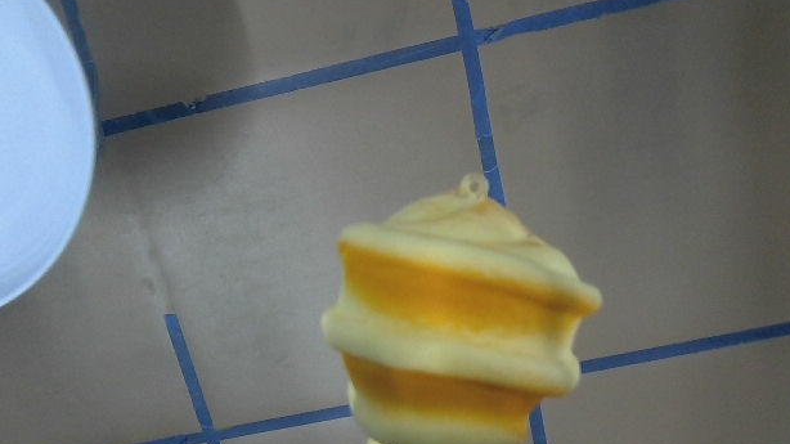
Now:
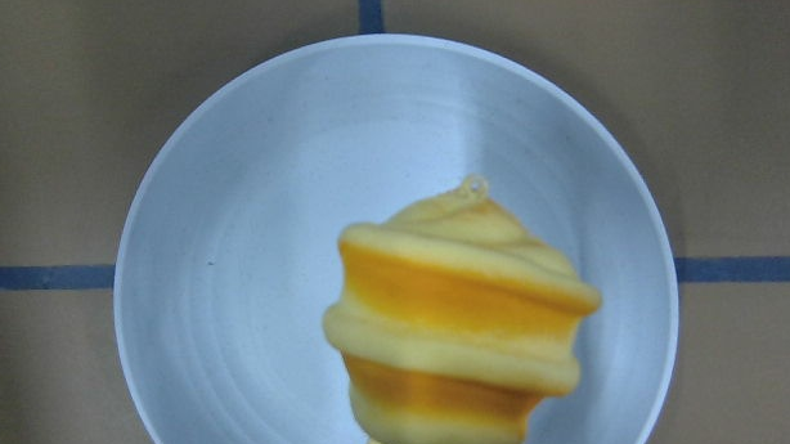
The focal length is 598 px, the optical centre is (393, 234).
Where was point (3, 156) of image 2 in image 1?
out of view
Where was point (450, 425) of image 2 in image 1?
moved
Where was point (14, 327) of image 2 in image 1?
out of view
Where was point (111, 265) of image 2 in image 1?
out of view
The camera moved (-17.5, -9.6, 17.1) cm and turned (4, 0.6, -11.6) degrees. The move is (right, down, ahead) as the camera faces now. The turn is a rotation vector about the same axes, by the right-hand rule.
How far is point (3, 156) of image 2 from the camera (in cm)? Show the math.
Match in image 1: out of view, so can't triangulate
Depth by eye ≈ 23.9 cm
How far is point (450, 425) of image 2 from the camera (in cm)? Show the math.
Match in image 1: it moved, so can't triangulate
Depth by eye ≈ 12.7 cm
